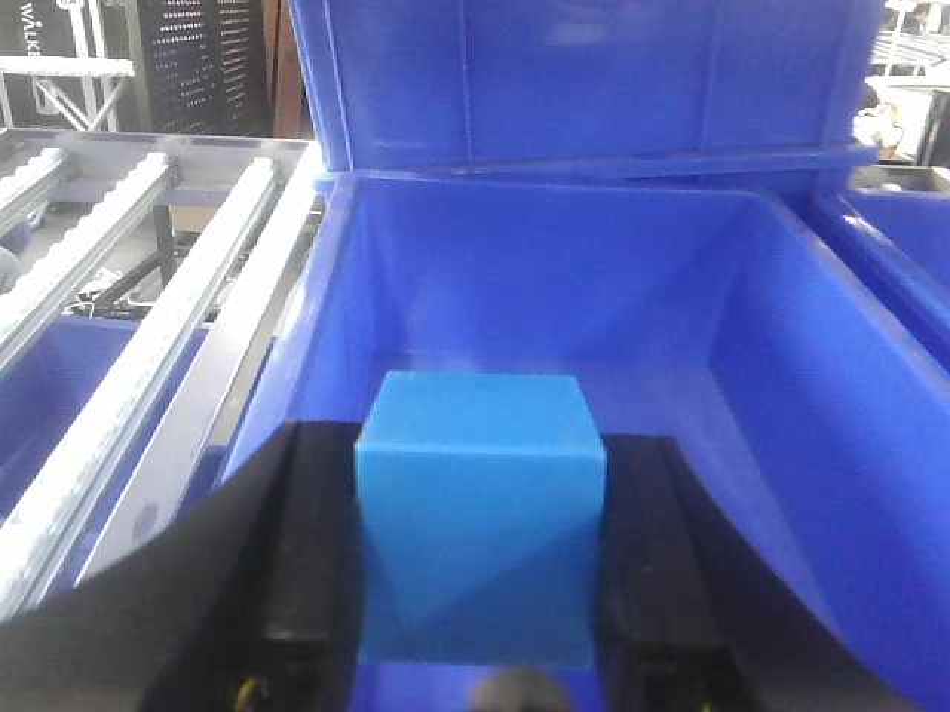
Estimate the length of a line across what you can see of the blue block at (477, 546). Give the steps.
Actual size ≈ 4.5 cm
Edge pixels: (474, 665), (483, 375)
Size in pixels = √((483 − 474)² + (665 − 375)²) = 290 px
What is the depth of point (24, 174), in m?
1.02
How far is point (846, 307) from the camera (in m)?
0.46
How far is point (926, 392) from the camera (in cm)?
38.3
